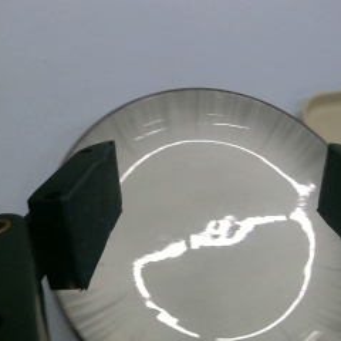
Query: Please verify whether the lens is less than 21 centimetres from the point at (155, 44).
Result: no
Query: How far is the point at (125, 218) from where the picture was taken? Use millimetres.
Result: 186 millimetres
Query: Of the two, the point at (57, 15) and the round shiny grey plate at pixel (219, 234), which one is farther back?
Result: the point at (57, 15)
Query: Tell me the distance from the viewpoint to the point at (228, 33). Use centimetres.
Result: 30.6 centimetres
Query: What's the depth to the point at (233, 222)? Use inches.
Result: 7.5 inches
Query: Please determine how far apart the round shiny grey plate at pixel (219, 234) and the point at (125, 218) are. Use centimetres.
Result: 5.7 centimetres
